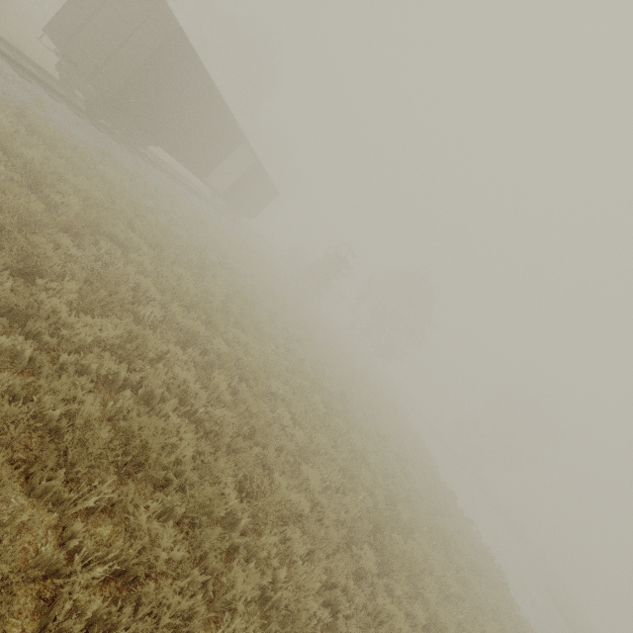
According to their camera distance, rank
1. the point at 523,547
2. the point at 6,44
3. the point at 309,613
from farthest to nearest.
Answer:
the point at 523,547 > the point at 6,44 > the point at 309,613

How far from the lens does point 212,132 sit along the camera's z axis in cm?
1614

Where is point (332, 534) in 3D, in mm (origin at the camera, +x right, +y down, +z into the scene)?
(317, 4237, 6148)

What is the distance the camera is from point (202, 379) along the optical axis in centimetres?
648

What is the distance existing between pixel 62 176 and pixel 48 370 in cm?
637

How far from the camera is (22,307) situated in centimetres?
406

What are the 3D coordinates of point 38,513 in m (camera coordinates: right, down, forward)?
(-2.62, 1.86, 2.98)

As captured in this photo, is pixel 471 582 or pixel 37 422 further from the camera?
pixel 471 582

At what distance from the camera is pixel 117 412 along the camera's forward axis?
4.44 meters

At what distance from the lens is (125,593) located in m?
3.11

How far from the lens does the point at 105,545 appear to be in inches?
129

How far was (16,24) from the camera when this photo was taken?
50.2ft

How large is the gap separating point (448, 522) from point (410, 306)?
99.3 feet

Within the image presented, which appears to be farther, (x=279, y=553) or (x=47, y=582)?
(x=279, y=553)

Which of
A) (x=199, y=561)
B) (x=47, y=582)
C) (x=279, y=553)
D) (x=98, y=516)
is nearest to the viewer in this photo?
(x=47, y=582)

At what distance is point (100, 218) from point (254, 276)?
1189cm

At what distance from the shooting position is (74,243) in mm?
5855

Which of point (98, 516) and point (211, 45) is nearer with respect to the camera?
point (98, 516)

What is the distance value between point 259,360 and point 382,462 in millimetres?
6762

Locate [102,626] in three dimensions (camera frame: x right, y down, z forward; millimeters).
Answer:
(-1831, 2652, 2707)

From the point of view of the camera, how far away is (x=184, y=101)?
44.1 feet

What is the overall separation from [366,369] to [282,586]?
29.1 meters
